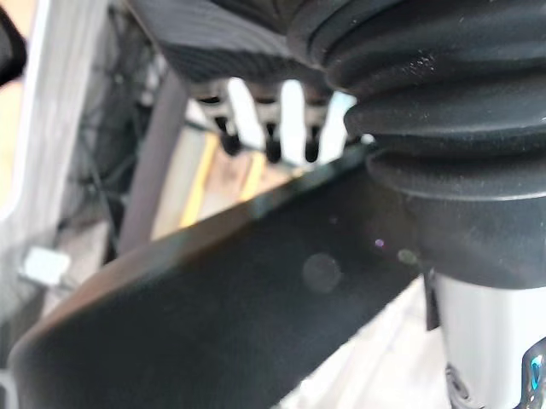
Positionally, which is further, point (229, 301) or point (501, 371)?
point (229, 301)

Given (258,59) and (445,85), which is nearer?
(445,85)

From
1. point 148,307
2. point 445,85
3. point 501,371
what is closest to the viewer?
point 445,85

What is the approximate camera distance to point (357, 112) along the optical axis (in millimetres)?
68

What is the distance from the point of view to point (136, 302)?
9.9cm

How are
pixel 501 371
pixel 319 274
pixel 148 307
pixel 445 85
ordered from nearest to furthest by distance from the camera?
pixel 445 85 → pixel 501 371 → pixel 148 307 → pixel 319 274

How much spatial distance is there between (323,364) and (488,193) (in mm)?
102

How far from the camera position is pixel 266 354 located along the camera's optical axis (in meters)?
0.116

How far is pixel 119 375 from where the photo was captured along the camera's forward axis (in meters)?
0.091

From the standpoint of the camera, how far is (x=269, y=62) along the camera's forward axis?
0.093m

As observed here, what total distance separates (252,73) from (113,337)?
109 mm

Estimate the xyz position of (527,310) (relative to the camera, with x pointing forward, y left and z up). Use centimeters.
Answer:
(6.2, -5.9, -2.4)

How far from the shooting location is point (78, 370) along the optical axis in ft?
0.283

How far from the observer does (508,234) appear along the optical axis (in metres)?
0.062

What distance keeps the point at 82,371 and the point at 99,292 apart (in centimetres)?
2.6

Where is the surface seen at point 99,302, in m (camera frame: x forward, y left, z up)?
(0.095, 0.067, -0.033)

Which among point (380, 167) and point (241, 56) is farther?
point (241, 56)

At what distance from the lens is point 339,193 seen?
157mm

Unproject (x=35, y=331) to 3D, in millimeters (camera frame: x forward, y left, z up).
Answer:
(90, 86, -42)

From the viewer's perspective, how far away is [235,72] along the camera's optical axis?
100mm

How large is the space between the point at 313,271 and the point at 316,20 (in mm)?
105

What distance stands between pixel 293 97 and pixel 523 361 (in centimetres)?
11.8

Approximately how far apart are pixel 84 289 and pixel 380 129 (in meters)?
0.127
